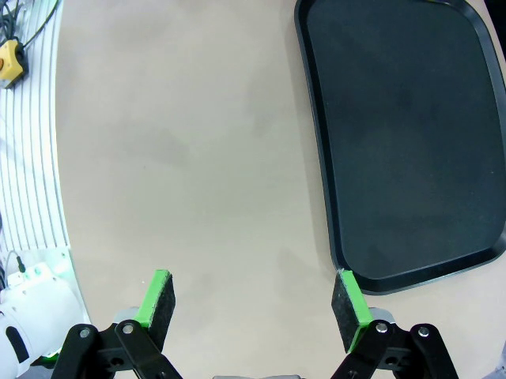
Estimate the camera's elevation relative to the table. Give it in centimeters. 28.1
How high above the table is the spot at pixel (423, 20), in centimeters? 0.0
